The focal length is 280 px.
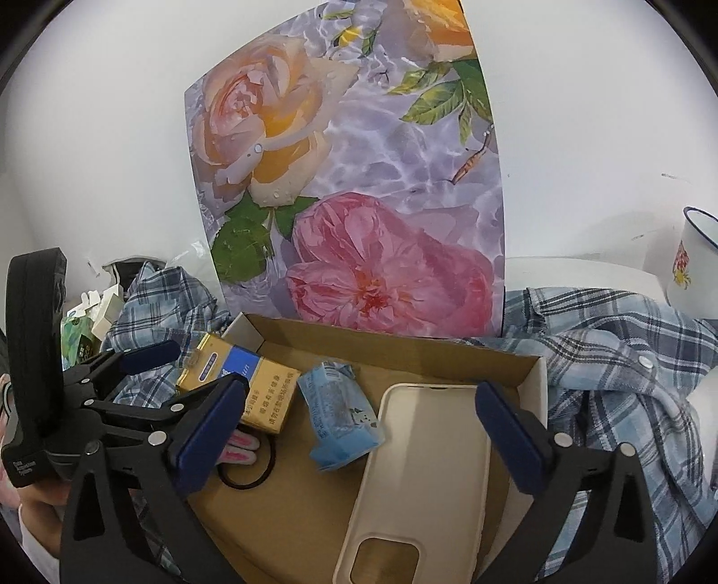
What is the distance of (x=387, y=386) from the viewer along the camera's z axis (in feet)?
0.608

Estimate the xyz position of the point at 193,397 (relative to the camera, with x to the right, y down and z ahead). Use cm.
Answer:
(-8.0, 4.8, 11.1)

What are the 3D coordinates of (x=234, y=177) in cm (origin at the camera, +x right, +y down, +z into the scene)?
(-11.8, -11.6, 22.6)

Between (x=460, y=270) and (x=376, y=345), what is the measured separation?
79 mm

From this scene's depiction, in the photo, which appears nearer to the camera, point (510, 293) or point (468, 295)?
point (468, 295)

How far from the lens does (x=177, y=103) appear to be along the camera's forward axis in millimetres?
232

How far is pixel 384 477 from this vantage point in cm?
13.9

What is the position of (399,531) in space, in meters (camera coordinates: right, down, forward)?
(0.023, 0.129, 0.112)

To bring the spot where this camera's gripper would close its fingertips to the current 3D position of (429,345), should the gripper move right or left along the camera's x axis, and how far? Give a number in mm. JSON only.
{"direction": "right", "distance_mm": 42}

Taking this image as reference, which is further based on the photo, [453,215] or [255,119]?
[255,119]

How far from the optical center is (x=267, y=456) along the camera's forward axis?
0.552 ft

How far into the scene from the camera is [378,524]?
0.388 ft

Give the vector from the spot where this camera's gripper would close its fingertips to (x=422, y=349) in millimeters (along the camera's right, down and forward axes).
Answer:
(39, -6, 37)

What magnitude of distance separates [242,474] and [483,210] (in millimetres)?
249

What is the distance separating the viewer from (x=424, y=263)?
193 millimetres

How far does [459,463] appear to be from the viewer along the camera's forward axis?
5.22 inches

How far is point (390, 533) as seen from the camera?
0.112 metres

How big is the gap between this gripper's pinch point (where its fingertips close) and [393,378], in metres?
0.066

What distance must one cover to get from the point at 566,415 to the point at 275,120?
0.304 metres

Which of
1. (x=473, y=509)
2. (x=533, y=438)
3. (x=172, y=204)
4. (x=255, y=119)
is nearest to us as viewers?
(x=533, y=438)

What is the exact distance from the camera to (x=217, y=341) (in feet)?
0.639

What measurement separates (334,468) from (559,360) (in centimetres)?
15.2

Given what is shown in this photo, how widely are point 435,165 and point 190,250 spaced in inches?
16.02

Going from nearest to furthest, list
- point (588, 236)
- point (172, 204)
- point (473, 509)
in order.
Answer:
point (473, 509), point (588, 236), point (172, 204)

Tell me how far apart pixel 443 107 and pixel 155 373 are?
0.383 m

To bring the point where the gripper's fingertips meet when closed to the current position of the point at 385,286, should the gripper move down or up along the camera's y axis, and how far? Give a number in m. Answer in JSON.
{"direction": "up", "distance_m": 0.047}

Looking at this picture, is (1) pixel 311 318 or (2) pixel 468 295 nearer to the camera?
(2) pixel 468 295
